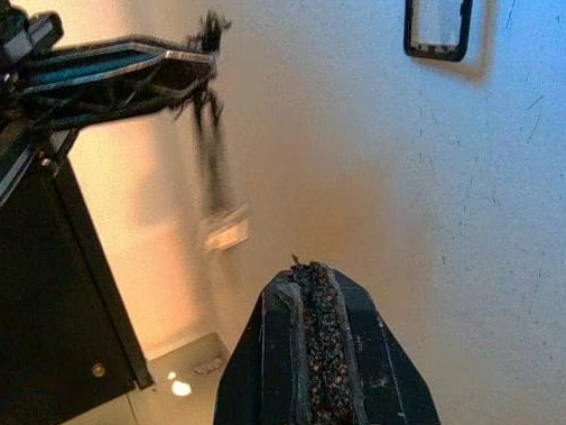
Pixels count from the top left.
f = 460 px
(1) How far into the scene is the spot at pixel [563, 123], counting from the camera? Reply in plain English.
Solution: Somewhere near 18.5 centimeters.
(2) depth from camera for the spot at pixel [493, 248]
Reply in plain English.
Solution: About 22.8 centimeters.
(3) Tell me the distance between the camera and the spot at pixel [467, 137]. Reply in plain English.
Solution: Looks like 22.6 centimeters.
